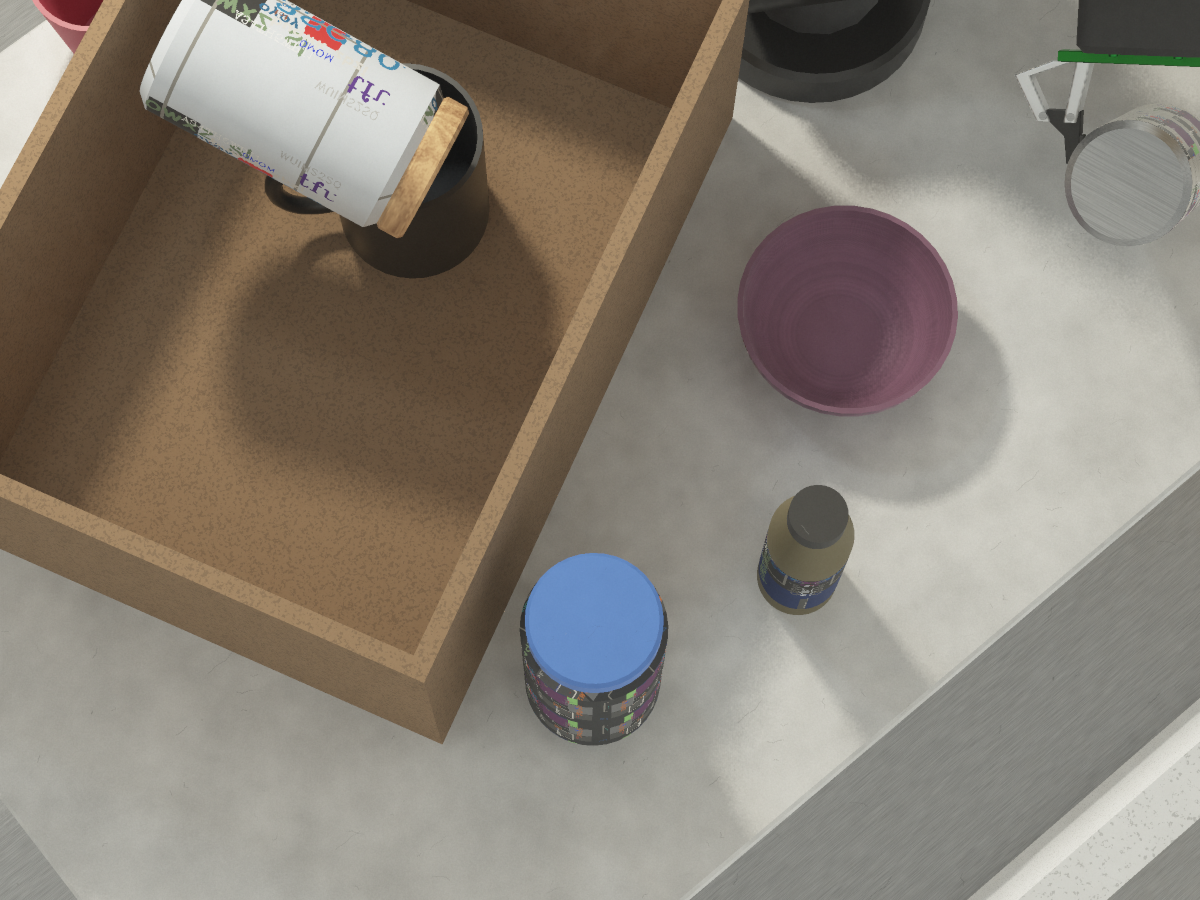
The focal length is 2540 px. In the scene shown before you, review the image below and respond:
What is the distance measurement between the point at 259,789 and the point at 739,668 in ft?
0.87

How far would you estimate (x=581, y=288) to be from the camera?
143.8 centimetres

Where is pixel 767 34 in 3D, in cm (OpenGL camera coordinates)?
(9.5, 23.7, -144.8)

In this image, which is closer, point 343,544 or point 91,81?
point 91,81

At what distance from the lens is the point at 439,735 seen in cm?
134.0

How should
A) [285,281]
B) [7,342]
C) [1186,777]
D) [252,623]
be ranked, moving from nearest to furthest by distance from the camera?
[1186,777] < [252,623] < [7,342] < [285,281]

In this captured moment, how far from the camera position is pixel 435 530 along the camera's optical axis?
4.583 ft

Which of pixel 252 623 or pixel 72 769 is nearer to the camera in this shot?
pixel 252 623

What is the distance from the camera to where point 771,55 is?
1.44 metres

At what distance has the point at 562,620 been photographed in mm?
1232

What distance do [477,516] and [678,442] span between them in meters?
0.12

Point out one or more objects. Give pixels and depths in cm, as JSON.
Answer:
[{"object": "jar", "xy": [304, 106], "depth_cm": 125.9}]

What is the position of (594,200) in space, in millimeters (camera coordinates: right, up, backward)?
(-3, 143, -1453)

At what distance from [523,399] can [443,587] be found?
0.12 meters

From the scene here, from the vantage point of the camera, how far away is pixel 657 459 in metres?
1.41

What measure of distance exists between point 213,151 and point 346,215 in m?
0.19

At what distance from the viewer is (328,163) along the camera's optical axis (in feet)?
4.16

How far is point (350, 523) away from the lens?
1.40 m
